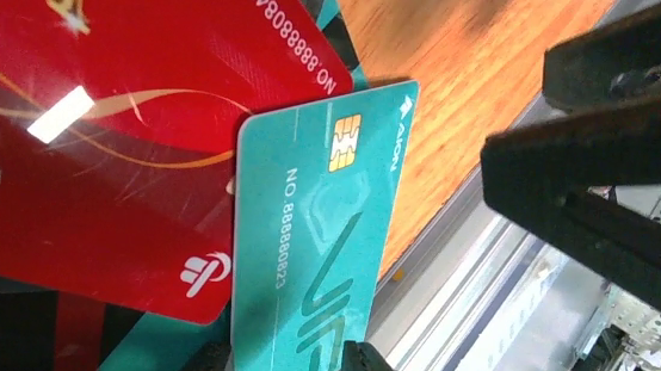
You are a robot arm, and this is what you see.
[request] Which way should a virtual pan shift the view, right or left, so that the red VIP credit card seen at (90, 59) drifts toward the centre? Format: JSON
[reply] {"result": "left"}
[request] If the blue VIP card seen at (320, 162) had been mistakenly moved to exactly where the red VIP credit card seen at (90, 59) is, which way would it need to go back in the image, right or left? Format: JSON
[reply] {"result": "right"}
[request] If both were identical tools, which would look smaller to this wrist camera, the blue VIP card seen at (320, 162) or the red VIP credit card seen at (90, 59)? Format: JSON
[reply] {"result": "the blue VIP card"}
